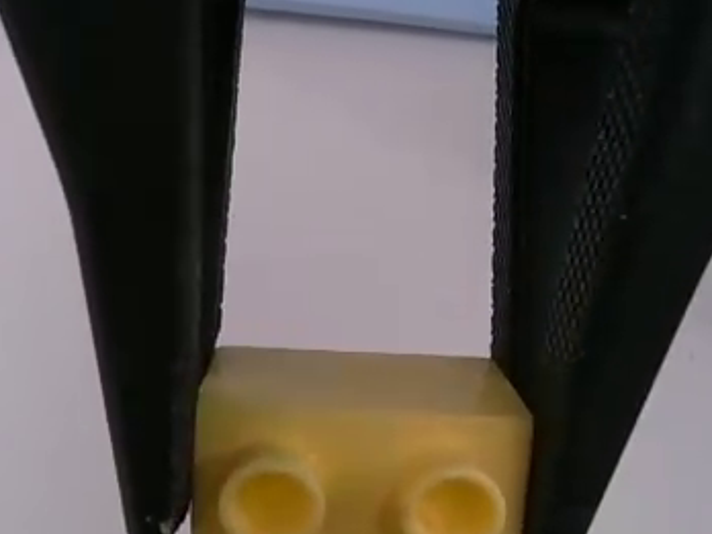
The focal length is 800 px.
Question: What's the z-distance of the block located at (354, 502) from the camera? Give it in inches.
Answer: approx. 2.9 in

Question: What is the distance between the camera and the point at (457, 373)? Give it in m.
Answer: approx. 0.085 m

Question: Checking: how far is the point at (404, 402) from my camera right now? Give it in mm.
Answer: approx. 76 mm

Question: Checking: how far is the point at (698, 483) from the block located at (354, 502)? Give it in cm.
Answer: approx. 31.4 cm

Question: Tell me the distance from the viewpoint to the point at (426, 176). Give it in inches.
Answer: approx. 16.5 in

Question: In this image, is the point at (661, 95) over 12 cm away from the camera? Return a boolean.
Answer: false

